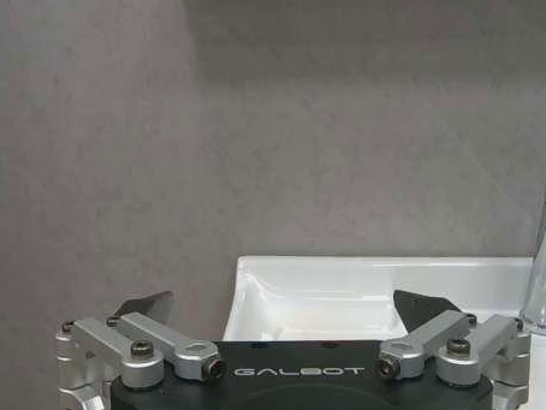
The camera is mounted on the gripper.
I'd like the distance from the camera to the surface at (461, 140). 62.7 centimetres.
What's the distance to the surface at (416, 142) from the camera position? 62.9 centimetres.
Please report the distance between the lens and the surface at (0, 137). Close to 64.0 centimetres.
Along the viewing direction, how far away is the surface at (524, 114)? Looks like 61.7 centimetres.
How far away from the viewer does the surface at (338, 102) sit? 61.8 centimetres, roughly.
What distance separates the surface at (21, 188) from the camera? Estimated at 65.8 centimetres.
